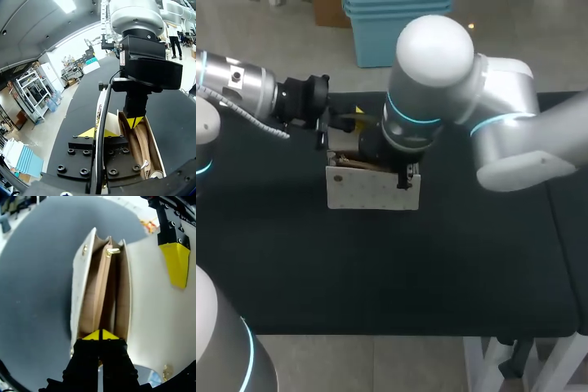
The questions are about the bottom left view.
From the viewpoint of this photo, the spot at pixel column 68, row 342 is 0.169 m away.
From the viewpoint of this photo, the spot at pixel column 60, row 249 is 0.192 m away.
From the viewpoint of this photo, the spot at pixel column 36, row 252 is 0.165 m away.
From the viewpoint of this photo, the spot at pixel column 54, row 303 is 0.172 m away.
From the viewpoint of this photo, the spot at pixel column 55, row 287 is 0.178 m away.
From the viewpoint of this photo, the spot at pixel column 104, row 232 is 0.262 m away.
